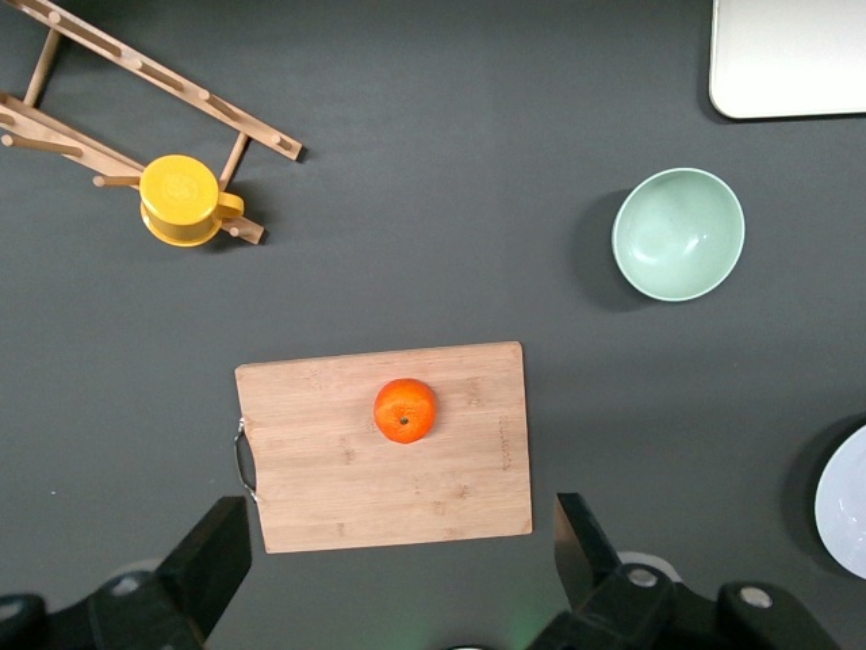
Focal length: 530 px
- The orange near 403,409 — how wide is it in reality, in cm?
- Approx. 6.8 cm.
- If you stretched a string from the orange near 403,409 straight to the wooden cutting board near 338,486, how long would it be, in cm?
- Approx. 15.2 cm.
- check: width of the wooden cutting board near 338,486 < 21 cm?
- No.
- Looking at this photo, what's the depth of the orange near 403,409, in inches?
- Approx. 22.1 in.
